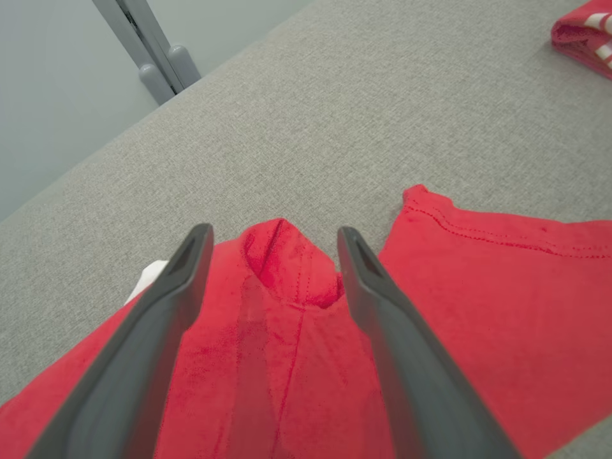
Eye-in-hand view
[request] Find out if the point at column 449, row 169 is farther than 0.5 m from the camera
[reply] no
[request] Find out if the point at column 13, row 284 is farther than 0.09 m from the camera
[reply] yes
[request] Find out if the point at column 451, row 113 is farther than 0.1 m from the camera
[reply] yes
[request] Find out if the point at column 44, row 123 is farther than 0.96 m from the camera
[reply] no
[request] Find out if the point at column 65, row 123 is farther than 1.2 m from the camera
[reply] no
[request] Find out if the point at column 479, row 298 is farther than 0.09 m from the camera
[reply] yes
